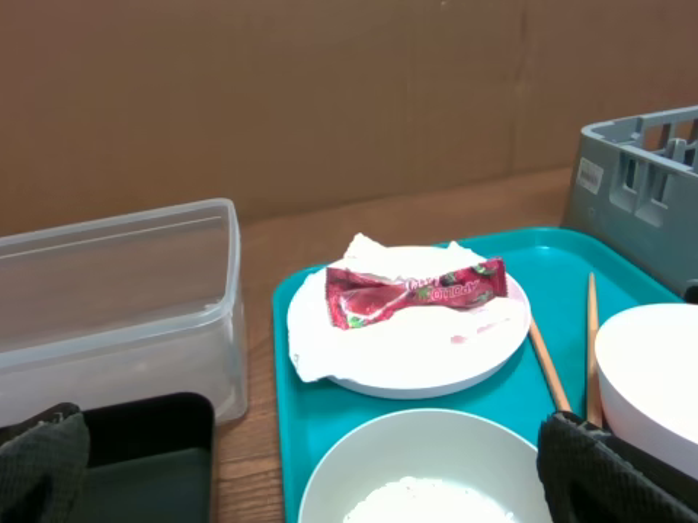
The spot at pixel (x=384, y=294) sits 36.1 cm from the camera.
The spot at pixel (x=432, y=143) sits 61.2 cm from the camera.
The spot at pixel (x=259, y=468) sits 28.6 cm from the camera.
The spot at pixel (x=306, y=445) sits 29.5 cm from the camera.
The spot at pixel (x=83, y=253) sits 41.1 cm from the camera.
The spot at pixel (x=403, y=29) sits 53.7 cm from the camera.
